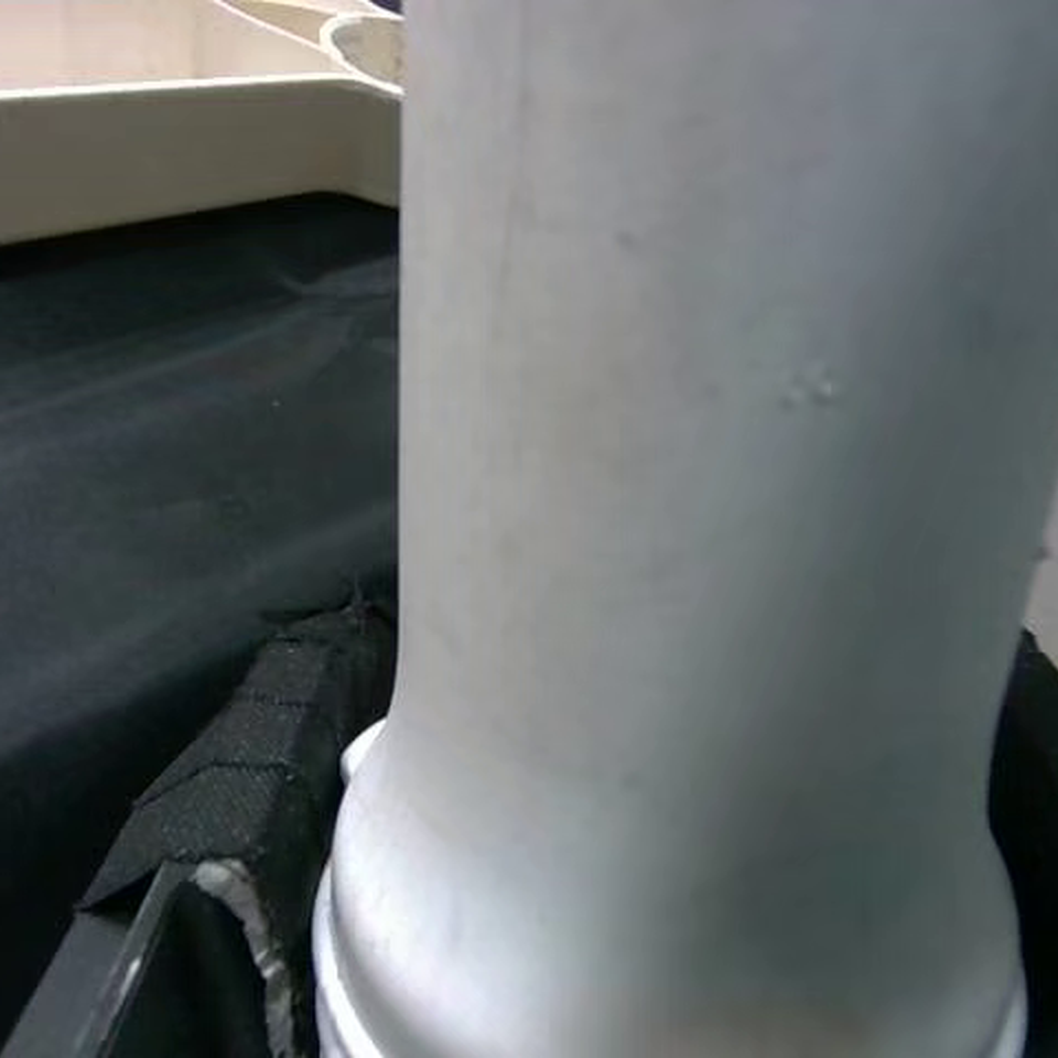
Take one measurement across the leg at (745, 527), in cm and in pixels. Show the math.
Actual size ≈ 4.2 cm
Edge pixels: (400, 494), (1041, 557)
Apparent size = √((1041 - 400)² + (557 - 494)²) = 644 px
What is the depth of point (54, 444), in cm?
18.5
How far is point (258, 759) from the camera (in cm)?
6.6
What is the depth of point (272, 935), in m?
0.062
